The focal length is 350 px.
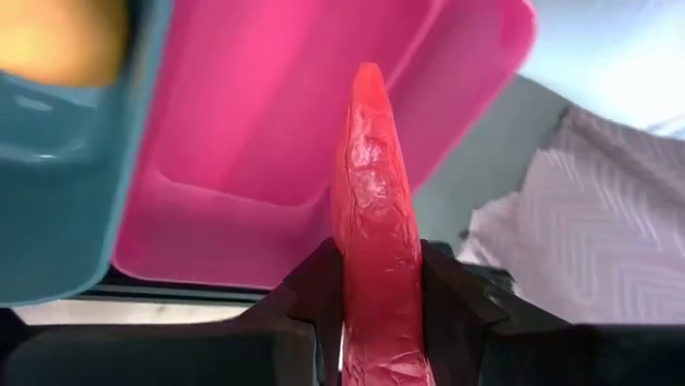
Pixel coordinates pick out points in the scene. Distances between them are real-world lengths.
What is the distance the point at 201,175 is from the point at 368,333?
0.173m

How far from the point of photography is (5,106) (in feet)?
0.533

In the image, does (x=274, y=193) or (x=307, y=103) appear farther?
(x=274, y=193)

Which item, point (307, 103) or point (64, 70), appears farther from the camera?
point (307, 103)

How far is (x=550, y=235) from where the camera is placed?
1644mm

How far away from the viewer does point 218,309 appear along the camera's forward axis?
33.0 cm

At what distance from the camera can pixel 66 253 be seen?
6.19 inches

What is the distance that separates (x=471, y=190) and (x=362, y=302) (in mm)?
1748

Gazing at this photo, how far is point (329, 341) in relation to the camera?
0.071 meters

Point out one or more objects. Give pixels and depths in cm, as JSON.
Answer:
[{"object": "red pepper", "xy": [377, 214], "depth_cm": 9.1}, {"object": "red bin", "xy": [310, 118], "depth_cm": 21.7}]

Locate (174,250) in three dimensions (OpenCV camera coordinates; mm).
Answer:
(-96, 30, 194)

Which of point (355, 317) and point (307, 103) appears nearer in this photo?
point (355, 317)

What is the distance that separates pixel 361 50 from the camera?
19.3 cm

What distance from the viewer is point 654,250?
131.3 centimetres

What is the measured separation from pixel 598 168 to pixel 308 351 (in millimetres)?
1848

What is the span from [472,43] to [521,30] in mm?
27

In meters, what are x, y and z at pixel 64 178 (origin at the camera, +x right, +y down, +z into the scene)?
(-0.150, -0.010, 0.183)

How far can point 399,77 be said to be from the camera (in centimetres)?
20.8
